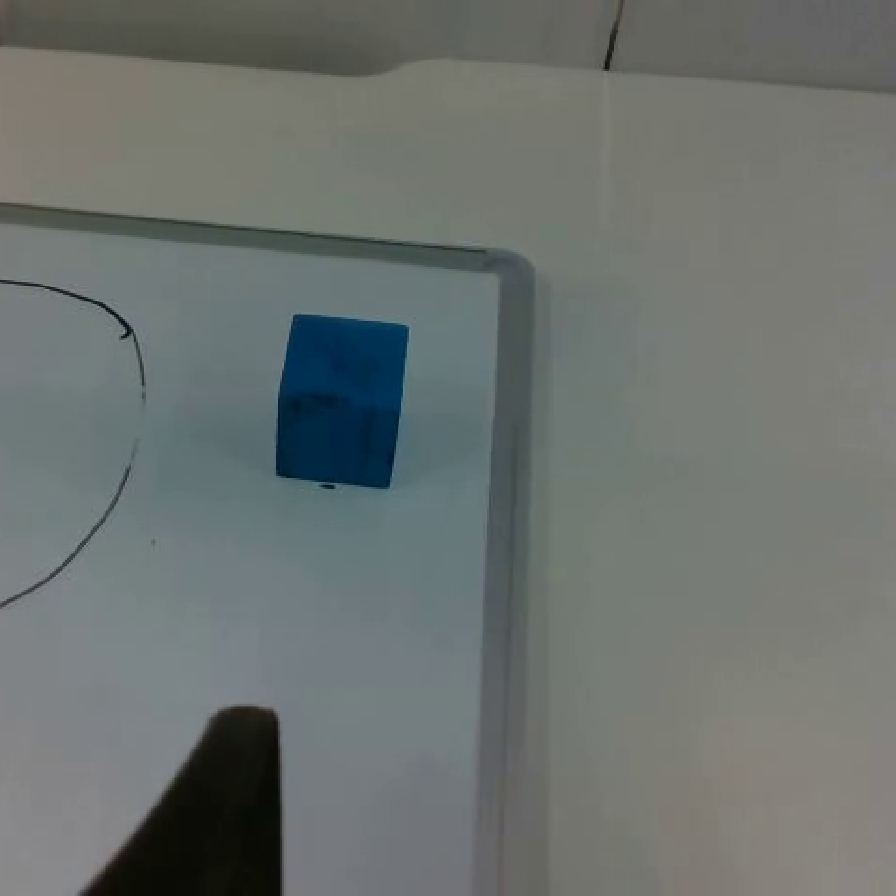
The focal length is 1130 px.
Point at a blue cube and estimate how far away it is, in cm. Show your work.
Pixel: (340, 400)
Edge pixels: (329, 484), (350, 319)
Apparent size = √((350 - 329)² + (484 - 319)²) = 166 px
Physical size ≈ 7.0 cm
Depth = focal length × physical size / apparent size = 1130 × 7.0 / 166 = 47.7 cm
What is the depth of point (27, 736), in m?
0.40
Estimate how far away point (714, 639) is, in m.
0.44
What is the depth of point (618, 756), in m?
0.41
